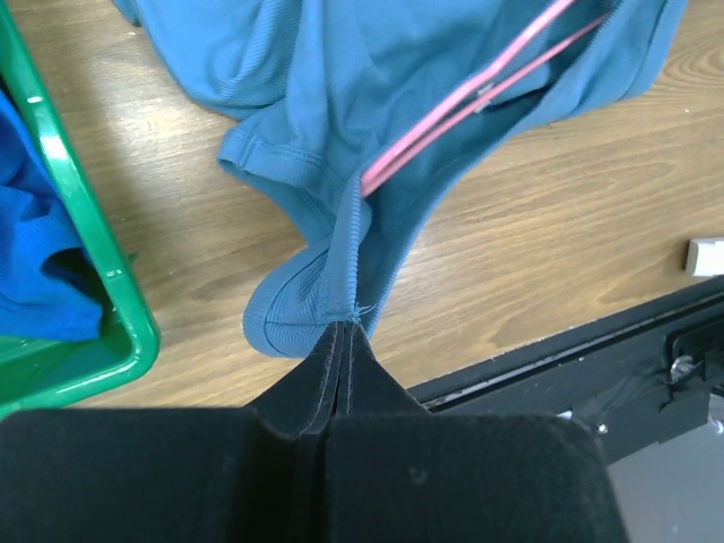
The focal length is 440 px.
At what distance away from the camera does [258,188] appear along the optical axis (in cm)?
26.1

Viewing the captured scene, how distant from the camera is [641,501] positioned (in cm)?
44.8

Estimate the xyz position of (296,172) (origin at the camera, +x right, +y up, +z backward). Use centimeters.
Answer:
(-3.7, 5.6, -23.7)

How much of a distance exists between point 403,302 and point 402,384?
63mm

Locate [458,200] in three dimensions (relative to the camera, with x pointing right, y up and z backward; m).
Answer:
(0.066, 0.053, -0.310)

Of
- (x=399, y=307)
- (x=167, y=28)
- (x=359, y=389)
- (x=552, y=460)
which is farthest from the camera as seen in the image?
(x=399, y=307)

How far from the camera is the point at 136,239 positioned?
251mm

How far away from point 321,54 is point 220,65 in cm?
5.3

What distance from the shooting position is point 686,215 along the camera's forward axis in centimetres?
38.3

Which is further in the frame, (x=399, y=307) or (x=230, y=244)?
(x=399, y=307)

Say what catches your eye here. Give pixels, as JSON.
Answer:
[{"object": "hanger", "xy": [475, 102]}]

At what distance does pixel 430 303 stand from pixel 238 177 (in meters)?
0.158

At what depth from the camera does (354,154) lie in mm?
251

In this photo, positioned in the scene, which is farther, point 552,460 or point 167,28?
point 167,28

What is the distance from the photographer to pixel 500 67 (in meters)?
0.241

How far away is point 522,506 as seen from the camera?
29 mm

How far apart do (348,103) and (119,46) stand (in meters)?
0.123

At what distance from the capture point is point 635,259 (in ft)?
1.231
